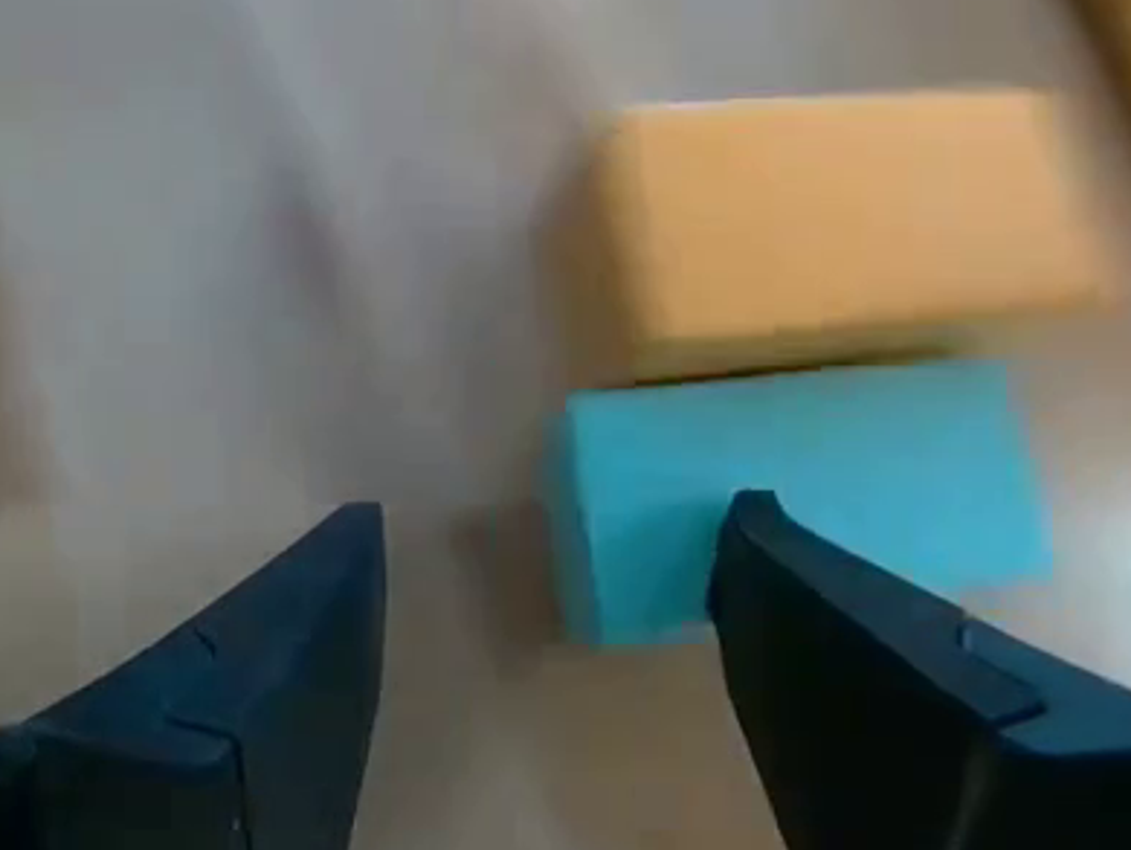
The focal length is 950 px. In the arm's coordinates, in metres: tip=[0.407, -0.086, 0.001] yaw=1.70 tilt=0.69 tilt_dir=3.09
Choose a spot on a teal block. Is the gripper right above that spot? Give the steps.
Teal block: pixel (885, 448)
Spot straight below the gripper: (558, 541)
Gap right in the image: about 0.039 m
Gap up in the image: about 0.011 m
Image right, in the arm's axes = (cos(yaw), sin(yaw)) = (cos(1.70), sin(1.70)) = (-0.129, 0.992)
Image up, in the arm's axes = (-sin(yaw), cos(yaw)) = (-0.992, -0.129)
Move = gap right * image right + gap up * image up = 0.039 * (-0.129, 0.992) + 0.011 * (-0.992, -0.129) = (-0.016, 0.037) m
Goal = tip + move = (0.407, -0.086) + (-0.016, 0.037) = (0.391, -0.049) m
Distance to move = sqrt((-0.016)^2 + 0.037^2) = 0.040 m
Lined up (within 0.02 m)? 0.040 >= 0.02, so no
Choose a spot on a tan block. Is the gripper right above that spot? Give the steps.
Tan block: pixel (807, 230)
Spot straight below the gripper: (558, 541)
Gap right in the image: about 0.024 m
Gap up in the image: about 0.031 m
Image right, in the arm's axes = (cos(yaw), sin(yaw)) = (cos(1.70), sin(1.70)) = (-0.129, 0.992)
Image up, in the arm's axes = (-sin(yaw), cos(yaw)) = (-0.992, -0.129)
Move = gap right * image right + gap up * image up = 0.024 * (-0.129, 0.992) + 0.031 * (-0.992, -0.129) = (-0.034, 0.020) m
Goal = tip + move = (0.407, -0.086) + (-0.034, 0.020) = (0.373, -0.066) m
Distance to move = sqrt((-0.034)^2 + 0.020^2) = 0.039 m
Lined up (within 0.02 m)? 0.039 >= 0.02, so no
